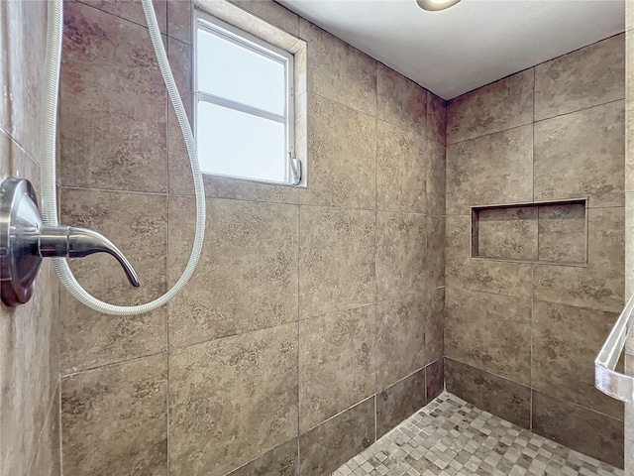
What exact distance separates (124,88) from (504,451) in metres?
2.33

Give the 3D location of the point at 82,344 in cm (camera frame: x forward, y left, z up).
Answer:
(79, 68, -31)

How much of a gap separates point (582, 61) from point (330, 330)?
1.93 metres

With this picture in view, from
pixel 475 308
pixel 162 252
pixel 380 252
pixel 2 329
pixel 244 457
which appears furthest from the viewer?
pixel 475 308

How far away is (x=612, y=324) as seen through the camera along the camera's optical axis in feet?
4.44

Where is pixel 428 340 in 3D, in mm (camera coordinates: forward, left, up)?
(1854, -751, -691)

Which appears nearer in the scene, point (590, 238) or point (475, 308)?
point (590, 238)

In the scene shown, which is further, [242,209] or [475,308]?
[475,308]

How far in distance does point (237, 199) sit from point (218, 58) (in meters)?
0.61

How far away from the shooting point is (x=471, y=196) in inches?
73.9

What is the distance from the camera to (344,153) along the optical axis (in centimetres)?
140

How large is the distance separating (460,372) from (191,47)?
7.74 ft

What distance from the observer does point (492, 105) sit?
1.78 meters

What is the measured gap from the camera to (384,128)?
5.20 ft

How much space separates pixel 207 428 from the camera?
1.00 meters

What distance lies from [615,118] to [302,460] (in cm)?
222

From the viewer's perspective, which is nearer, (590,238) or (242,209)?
(242,209)

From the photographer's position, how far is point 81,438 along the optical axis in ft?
2.58

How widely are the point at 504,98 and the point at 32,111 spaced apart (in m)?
2.19

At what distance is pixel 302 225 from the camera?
1.26 metres

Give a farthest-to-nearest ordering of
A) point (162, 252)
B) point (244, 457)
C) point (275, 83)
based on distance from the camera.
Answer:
point (275, 83)
point (244, 457)
point (162, 252)

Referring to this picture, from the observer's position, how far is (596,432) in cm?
140

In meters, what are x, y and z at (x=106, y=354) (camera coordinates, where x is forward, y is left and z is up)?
(0.83, 0.63, -0.35)
